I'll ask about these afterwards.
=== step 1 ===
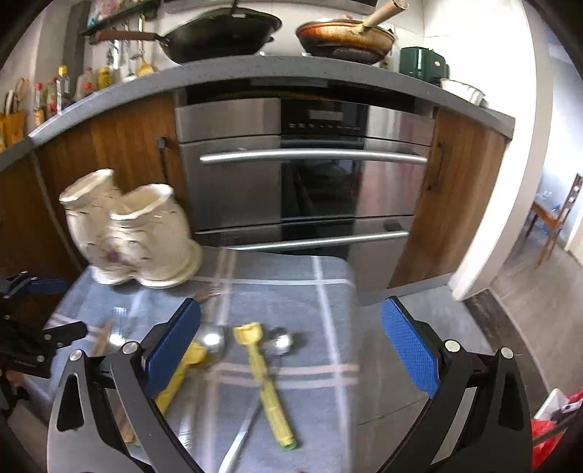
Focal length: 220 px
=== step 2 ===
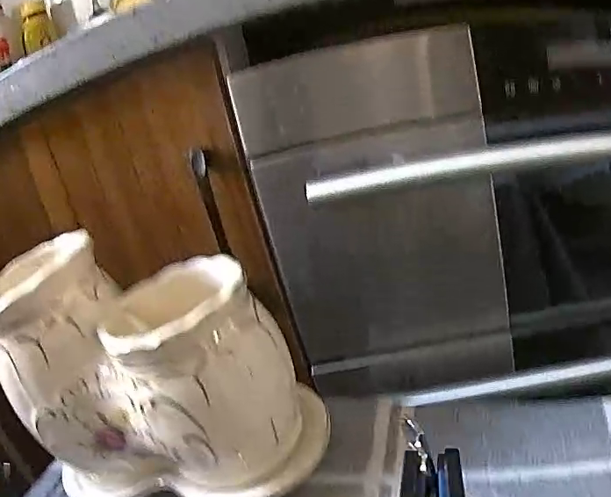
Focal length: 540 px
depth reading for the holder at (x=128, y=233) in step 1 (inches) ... 8
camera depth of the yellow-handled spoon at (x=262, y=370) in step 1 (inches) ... 7
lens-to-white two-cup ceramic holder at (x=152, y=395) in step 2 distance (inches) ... 9
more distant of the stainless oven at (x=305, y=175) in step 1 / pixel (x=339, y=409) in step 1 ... stainless oven at (x=305, y=175) in step 1
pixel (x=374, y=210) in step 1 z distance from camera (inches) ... 22
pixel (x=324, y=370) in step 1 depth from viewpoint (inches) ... 7
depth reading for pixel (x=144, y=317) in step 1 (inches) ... 9
